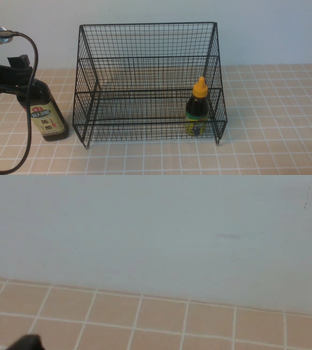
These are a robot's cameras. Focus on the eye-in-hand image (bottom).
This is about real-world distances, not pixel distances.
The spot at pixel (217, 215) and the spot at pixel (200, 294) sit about 10.3 centimeters from each other.
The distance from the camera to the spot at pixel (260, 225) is 42.2 centimeters.
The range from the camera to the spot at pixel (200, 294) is 49.4 centimeters.
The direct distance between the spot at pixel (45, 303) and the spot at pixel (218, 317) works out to 17.5 centimeters.
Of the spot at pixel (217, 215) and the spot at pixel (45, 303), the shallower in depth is the spot at pixel (217, 215).
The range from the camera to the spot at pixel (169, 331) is 46.6 centimeters.
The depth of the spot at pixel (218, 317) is 47.9 centimeters.
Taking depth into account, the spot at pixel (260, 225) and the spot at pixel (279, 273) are 6.1 centimeters apart.
